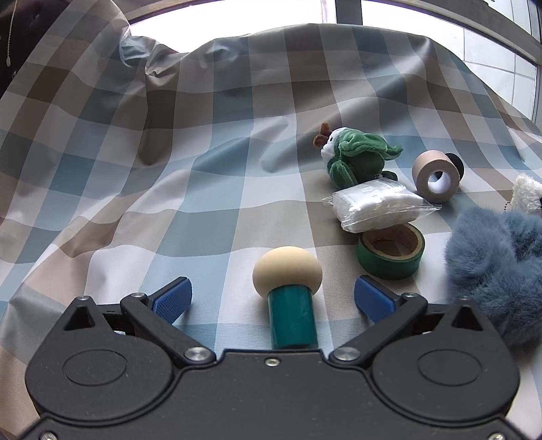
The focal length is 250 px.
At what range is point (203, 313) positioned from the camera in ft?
0.455

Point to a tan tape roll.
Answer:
(435, 176)

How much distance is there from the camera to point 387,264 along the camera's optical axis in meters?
0.144

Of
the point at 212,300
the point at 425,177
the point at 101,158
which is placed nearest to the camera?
the point at 212,300

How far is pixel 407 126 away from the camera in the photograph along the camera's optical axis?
0.316 meters

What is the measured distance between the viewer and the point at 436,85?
1.115ft

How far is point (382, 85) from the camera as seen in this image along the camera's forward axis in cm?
32.4

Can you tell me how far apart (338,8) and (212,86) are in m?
0.377

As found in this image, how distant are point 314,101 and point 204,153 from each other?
18.4 centimetres

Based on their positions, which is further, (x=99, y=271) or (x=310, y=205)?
(x=310, y=205)

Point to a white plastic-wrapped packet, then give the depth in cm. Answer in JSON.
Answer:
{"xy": [373, 205], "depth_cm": 14.4}

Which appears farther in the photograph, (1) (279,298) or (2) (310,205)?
(2) (310,205)

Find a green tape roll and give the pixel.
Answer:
(390, 250)

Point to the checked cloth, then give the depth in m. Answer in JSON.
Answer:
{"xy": [169, 203], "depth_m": 0.243}

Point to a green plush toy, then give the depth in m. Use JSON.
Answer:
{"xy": [356, 156], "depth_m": 0.215}

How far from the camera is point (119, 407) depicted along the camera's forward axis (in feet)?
0.115

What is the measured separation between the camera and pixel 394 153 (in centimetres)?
21.5

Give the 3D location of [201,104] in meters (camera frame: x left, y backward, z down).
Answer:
(0.113, -0.354, -0.181)

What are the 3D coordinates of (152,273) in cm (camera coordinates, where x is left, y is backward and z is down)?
(8.7, -16.5, 3.9)

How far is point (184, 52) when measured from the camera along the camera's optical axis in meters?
0.353

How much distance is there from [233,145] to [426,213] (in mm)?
236

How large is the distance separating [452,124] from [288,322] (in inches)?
16.15
